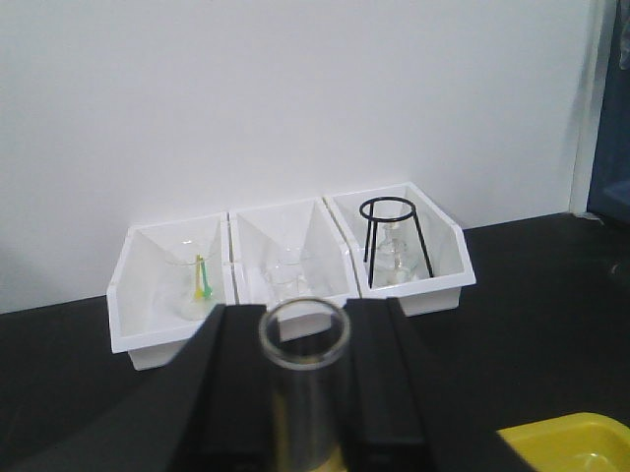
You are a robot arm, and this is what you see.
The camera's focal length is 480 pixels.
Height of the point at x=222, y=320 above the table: 37.3cm
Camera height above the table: 43.7cm
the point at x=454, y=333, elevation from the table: 0.0cm
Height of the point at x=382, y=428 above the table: 37.4cm
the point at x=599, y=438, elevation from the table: 2.1cm
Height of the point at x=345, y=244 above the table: 11.2cm
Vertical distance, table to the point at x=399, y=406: 37.3cm
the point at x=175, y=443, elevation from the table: 38.2cm
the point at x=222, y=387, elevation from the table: 37.3cm
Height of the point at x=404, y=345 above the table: 37.0cm
